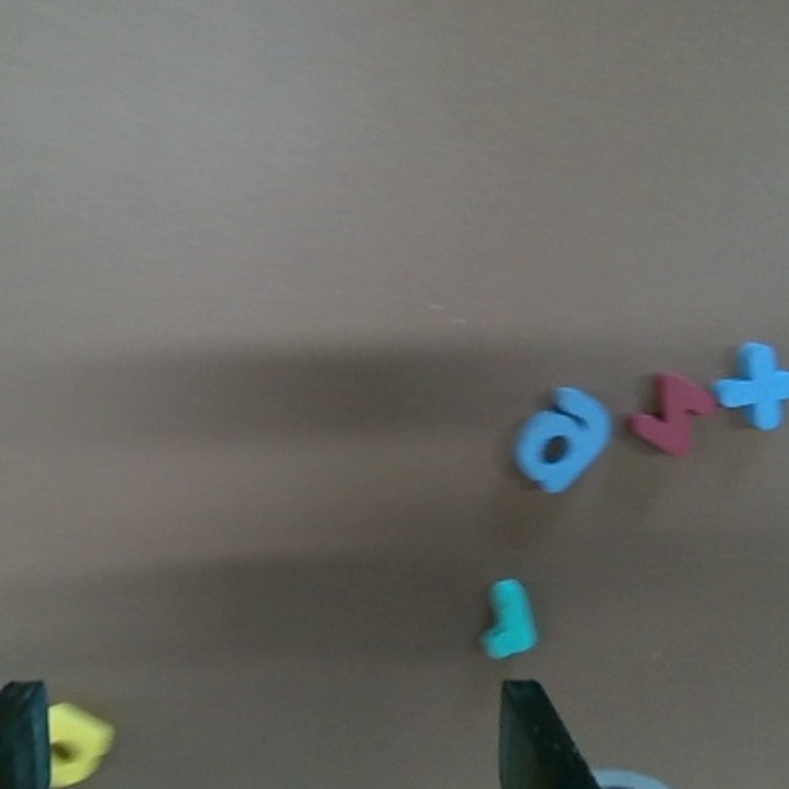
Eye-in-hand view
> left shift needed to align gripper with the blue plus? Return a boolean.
False
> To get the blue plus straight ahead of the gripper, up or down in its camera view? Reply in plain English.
Up, in the camera frame.
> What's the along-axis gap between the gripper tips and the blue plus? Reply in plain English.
I'd say 10.1 centimeters.
